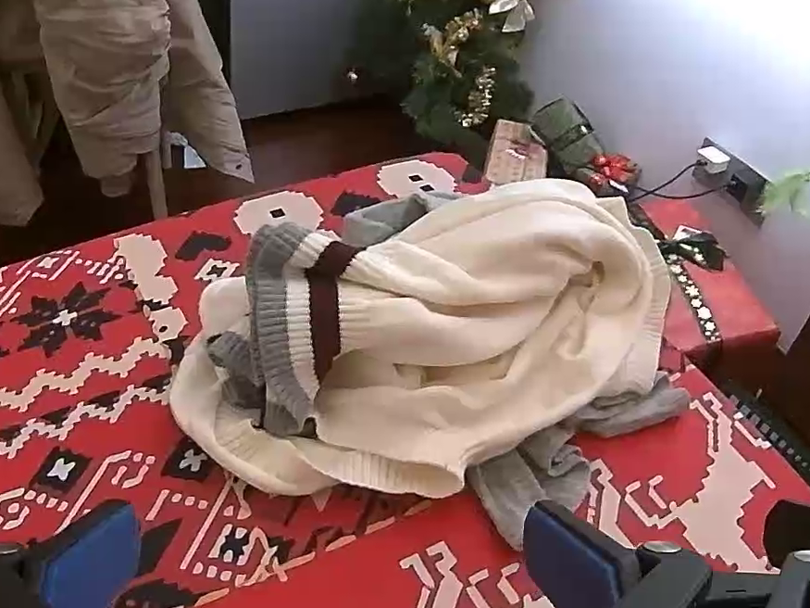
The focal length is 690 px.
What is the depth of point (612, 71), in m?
1.21
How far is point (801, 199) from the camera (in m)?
0.90
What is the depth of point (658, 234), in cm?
98.9
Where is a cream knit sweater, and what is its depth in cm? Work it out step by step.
Position in the image: (517, 303)
Opposite edges: (394, 237), (456, 491)
Apparent size = sqrt((456 - 394)^2 + (491 - 237)^2) = 261 px
Actual size ≈ 13.9 cm
Distance = focal length * actual size / apparent size = 690 * 13.9 / 261 = 36.7 cm
